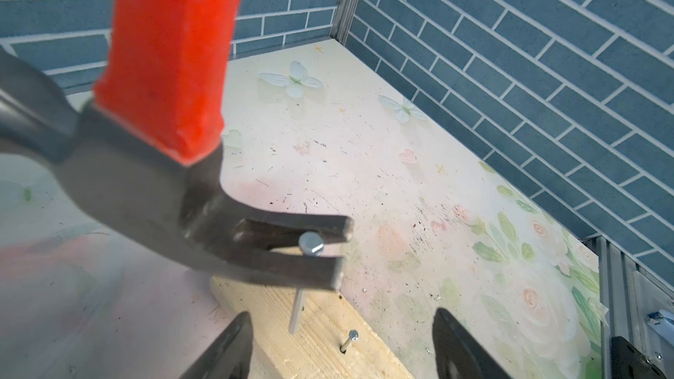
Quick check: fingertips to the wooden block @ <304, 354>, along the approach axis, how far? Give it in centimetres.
5.6

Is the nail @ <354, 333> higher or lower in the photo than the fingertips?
lower

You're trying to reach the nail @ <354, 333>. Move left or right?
right

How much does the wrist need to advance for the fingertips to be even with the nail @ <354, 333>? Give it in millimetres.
75

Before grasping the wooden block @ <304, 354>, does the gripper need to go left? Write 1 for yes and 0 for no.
1

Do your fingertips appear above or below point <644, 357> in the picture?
above

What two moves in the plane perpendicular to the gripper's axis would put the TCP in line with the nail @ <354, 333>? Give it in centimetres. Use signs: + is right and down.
1.1, 13.2

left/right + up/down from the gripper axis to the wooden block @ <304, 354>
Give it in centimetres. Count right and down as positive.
-3.1, 12.8

